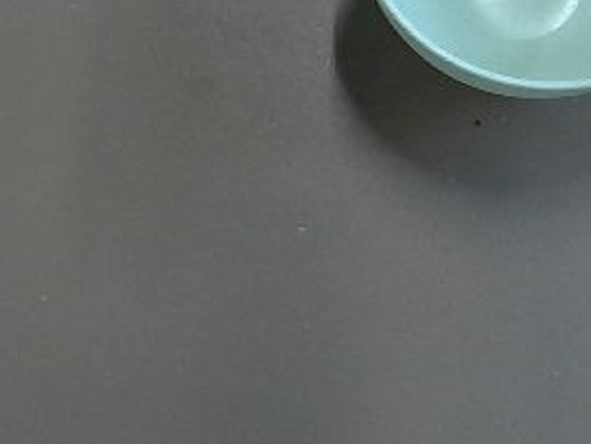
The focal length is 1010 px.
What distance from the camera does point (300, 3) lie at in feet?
1.334

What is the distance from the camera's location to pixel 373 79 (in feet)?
1.310

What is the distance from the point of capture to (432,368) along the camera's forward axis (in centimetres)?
37.5

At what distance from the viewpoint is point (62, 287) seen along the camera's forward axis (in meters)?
0.386

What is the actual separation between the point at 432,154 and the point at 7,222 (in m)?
0.166

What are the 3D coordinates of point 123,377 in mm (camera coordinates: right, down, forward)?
(-64, 58, 378)

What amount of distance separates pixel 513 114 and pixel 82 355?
18.9 cm

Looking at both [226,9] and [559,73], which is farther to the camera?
[226,9]

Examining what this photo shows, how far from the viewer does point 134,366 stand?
1.243 ft

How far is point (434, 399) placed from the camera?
37.3 centimetres

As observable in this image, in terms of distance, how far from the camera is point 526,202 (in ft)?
1.270

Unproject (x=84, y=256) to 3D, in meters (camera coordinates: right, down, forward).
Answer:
(-0.081, 0.013, 0.388)

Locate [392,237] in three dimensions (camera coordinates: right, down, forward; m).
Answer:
(0.037, 0.006, 0.386)

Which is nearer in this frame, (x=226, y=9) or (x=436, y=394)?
(x=436, y=394)

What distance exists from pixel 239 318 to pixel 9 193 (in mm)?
103

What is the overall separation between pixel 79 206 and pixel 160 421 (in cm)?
8.8

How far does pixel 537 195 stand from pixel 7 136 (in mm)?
208

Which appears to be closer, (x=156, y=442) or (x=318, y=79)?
(x=156, y=442)

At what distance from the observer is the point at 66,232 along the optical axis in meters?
0.390

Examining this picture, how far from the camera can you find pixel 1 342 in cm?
38.2

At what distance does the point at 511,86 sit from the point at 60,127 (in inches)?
6.92
